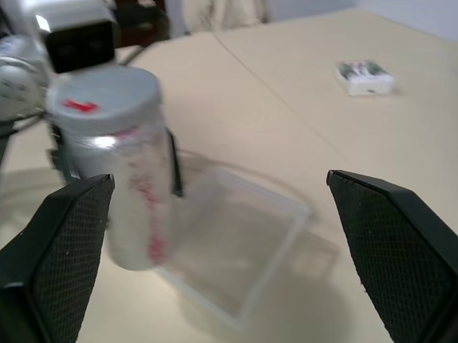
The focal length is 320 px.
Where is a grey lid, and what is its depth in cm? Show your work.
Position in the image: (105, 100)
Endpoints: (52, 113), (159, 87)
Size in pixels = sqrt((159 - 52)**2 + (113 - 87)**2) = 110 px
True size ~ 5.0 cm
Distance from the camera = focal length * true size / size in pixels = 320 * 5.0 / 110 = 14.5 cm
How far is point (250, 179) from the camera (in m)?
0.348
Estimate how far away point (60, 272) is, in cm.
6.4
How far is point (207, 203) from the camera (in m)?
0.326
